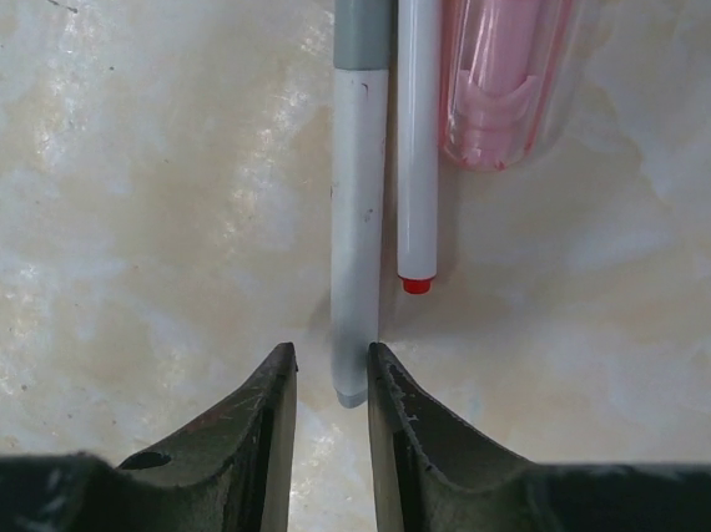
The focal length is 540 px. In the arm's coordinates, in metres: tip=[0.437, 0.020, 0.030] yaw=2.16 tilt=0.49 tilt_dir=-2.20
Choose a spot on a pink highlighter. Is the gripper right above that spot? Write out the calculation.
Pink highlighter: pixel (510, 8)
Going straight down, the gripper lands at: (334, 346)
Gap right in the picture ≈ 0.036 m
Gap up in the picture ≈ 0.085 m
Picture right, in the arm's axes = (cos(yaw), sin(yaw)) = (cos(2.16), sin(2.16)) = (-0.556, 0.831)
Picture up, in the arm's axes = (-sin(yaw), cos(yaw)) = (-0.831, -0.556)
Move = gap right × picture right + gap up × picture up = 0.036 × (-0.556, 0.831) + 0.085 × (-0.831, -0.556) = (-0.091, -0.017) m
New position = tip + move = (0.437, 0.020) + (-0.091, -0.017) = (0.346, 0.003) m
Length of the move = √((-0.091)² + (-0.017)²) = 0.093 m
Lined up (within 0.02 m)? 0.093 ≥ 0.02, so no
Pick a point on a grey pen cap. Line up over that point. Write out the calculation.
Grey pen cap: pixel (374, 60)
Going straight down, the gripper lands at: (334, 346)
Gap right in the picture ≈ 0.010 m
Gap up in the picture ≈ 0.075 m
Picture right, in the arm's axes = (cos(yaw), sin(yaw)) = (cos(2.16), sin(2.16)) = (-0.556, 0.831)
Picture up, in the arm's axes = (-sin(yaw), cos(yaw)) = (-0.831, -0.556)
Move = gap right × picture right + gap up × picture up = 0.010 × (-0.556, 0.831) + 0.075 × (-0.831, -0.556) = (-0.068, -0.033) m
New position = tip + move = (0.437, 0.020) + (-0.068, -0.033) = (0.369, -0.013) m
Length of the move = √((-0.068)² + (-0.033)²) = 0.076 m
Lined up before the move (within 0.02 m)? 0.076 ≥ 0.02, so no
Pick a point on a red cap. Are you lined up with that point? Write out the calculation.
Red cap: pixel (418, 285)
Going straight down, the gripper lands at: (334, 346)
Gap right in the picture ≈ 0.022 m
Gap up in the picture ≈ 0.022 m
Picture right, in the arm's axes = (cos(yaw), sin(yaw)) = (cos(2.16), sin(2.16)) = (-0.556, 0.831)
Picture up, in the arm's axes = (-sin(yaw), cos(yaw)) = (-0.831, -0.556)
Move = gap right × picture right + gap up × picture up = 0.022 × (-0.556, 0.831) + 0.022 × (-0.831, -0.556) = (-0.031, 0.006) m
New position = tip + move = (0.437, 0.020) + (-0.031, 0.006) = (0.406, 0.026) m
Length of the move = √((-0.031)² + 0.006²) = 0.032 m
Lined up (within 0.02 m)? 0.032 ≥ 0.02, so no
